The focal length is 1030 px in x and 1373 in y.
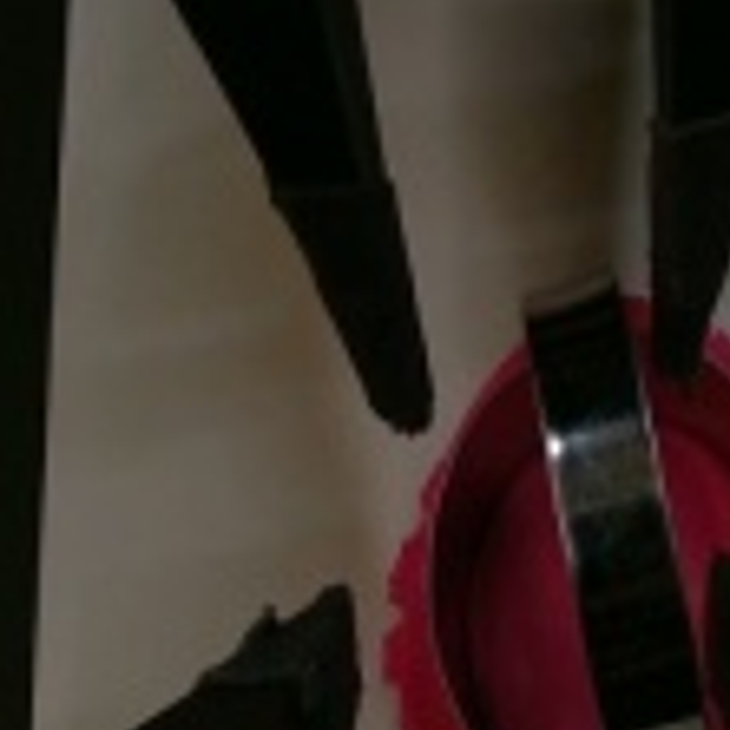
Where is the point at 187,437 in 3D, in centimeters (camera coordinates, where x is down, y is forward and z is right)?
(1.1, 20.7, -3.5)

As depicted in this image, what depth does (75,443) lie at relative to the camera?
0.21 m

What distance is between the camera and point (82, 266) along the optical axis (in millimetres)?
226

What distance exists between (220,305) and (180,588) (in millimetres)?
44

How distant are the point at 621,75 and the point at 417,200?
0.04 meters

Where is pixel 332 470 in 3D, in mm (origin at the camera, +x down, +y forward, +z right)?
(15, 197, -6)

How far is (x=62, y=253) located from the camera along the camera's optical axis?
0.749ft

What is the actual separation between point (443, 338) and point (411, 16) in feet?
0.18

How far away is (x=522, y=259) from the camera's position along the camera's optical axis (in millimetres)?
197

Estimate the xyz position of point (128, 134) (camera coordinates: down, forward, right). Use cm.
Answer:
(-3.6, 23.2, -5.0)

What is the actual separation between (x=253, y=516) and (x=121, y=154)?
0.07m

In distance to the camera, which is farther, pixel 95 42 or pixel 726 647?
pixel 95 42

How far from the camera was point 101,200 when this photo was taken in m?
0.23

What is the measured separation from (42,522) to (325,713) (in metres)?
0.10

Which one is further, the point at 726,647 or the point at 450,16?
the point at 450,16

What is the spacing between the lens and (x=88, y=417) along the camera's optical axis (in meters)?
0.21

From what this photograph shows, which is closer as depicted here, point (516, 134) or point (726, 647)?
point (726, 647)

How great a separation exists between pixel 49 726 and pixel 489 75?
0.13m

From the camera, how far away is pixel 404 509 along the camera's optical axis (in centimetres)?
19.0

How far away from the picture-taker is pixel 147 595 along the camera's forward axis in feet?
0.66

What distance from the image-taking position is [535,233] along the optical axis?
0.650ft
